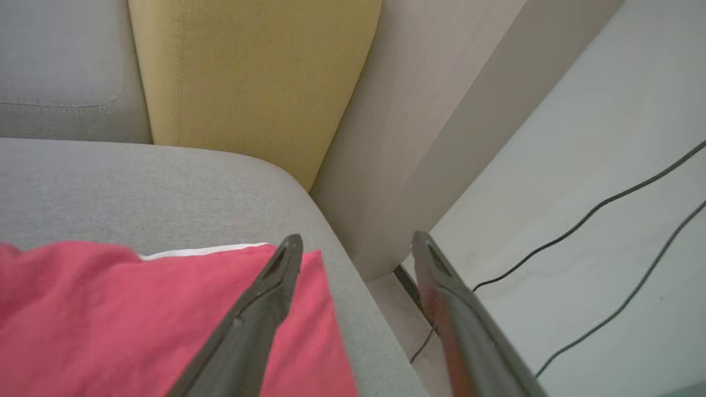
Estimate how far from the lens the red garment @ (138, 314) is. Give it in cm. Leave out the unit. 13.4
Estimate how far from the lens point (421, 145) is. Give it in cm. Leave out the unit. 43.5
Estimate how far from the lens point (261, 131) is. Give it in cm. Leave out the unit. 44.9
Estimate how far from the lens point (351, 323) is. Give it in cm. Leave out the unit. 25.1
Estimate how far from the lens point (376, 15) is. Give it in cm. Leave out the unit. 41.1
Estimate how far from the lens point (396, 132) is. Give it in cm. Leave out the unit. 46.7
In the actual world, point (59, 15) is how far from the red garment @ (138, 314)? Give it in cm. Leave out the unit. 65.7
